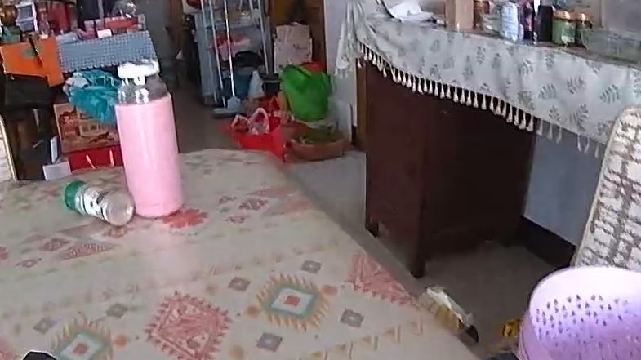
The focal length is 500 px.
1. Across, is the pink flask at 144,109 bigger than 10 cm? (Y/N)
N.
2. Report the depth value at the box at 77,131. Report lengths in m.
Looks like 2.615 m.
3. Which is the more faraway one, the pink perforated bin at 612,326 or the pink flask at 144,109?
It's the pink flask.
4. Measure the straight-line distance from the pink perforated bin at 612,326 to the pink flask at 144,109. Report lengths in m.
0.555 m
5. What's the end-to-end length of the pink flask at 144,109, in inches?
Probably 7.4 in.
